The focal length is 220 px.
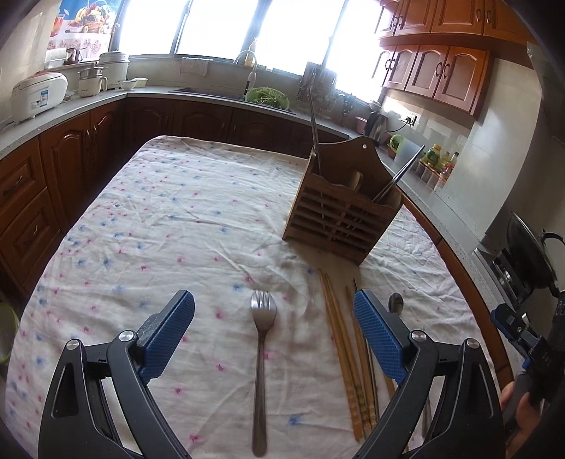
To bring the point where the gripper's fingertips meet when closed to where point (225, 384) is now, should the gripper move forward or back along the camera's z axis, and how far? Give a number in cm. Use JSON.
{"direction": "forward", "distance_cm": 2.8}

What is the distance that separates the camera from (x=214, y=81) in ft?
4.49

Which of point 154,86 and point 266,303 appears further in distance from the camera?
point 154,86

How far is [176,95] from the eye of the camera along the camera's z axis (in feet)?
3.23

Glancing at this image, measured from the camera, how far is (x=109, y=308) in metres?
0.17

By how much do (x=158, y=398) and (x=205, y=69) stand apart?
1.88 m

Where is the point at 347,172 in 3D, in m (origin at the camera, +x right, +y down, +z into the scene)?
(0.119, -0.092, 0.319)

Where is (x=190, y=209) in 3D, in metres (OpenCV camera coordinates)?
(-0.130, -0.035, 0.330)

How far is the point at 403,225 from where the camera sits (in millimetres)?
524

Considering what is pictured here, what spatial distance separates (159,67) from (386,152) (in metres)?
1.86

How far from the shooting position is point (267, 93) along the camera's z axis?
129.8cm

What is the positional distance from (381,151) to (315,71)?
765mm

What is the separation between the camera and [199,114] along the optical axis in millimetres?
1080

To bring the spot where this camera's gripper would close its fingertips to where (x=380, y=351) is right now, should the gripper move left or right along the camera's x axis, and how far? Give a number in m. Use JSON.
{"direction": "right", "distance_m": 0.047}

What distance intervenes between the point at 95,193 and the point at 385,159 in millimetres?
1598

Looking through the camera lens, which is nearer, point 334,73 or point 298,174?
point 298,174

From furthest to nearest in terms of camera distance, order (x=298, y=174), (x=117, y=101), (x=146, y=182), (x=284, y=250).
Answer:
(x=117, y=101) → (x=298, y=174) → (x=146, y=182) → (x=284, y=250)

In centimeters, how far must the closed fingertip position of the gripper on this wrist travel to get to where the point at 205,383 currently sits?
11.9

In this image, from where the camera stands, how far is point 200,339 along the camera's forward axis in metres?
0.19

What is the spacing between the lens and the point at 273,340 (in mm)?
208

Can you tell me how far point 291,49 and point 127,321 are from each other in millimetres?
2053

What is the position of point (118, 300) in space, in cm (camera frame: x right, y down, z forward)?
(-16.4, 7.4, 18.2)

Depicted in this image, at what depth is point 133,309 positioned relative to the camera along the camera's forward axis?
183mm

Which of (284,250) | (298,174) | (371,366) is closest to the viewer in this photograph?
(371,366)

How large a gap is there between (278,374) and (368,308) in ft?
0.46

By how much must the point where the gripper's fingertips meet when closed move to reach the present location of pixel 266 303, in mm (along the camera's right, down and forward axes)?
(-6, 46, 105)

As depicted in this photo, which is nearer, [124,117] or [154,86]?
[124,117]
